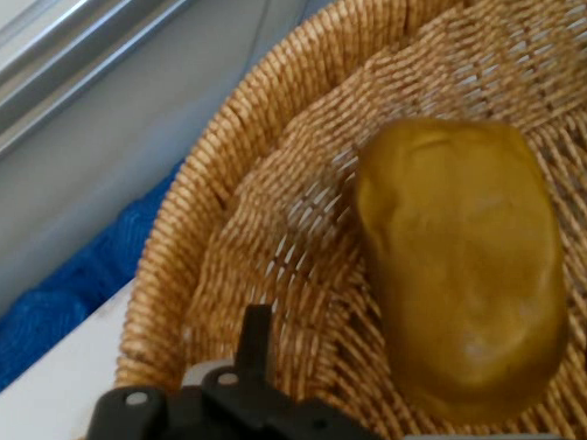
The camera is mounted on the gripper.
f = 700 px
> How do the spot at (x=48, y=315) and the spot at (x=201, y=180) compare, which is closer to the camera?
The spot at (x=201, y=180) sits closer.
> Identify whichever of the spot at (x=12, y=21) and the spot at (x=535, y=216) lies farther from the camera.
The spot at (x=12, y=21) lies farther out.
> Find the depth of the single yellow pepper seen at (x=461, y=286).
I'd estimate 7.1 inches.
